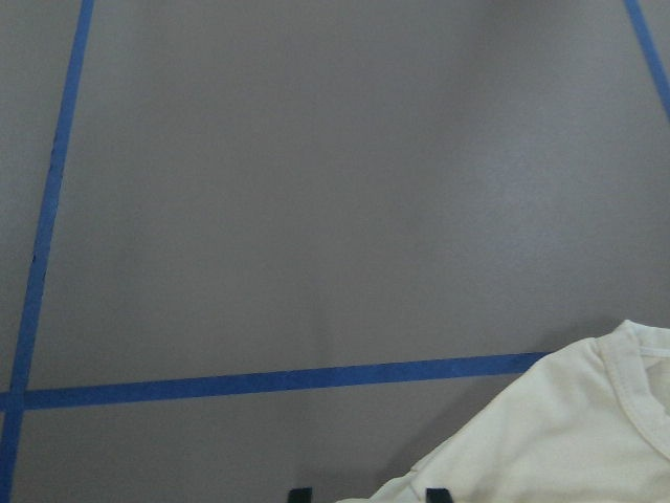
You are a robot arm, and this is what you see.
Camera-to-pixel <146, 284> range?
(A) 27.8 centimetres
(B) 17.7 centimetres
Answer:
(A) 27.8 centimetres
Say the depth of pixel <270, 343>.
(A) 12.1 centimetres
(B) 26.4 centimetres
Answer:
(B) 26.4 centimetres
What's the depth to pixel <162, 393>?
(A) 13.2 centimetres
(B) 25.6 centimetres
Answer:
(B) 25.6 centimetres
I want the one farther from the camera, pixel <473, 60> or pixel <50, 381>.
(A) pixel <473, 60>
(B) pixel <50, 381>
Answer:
(A) pixel <473, 60>
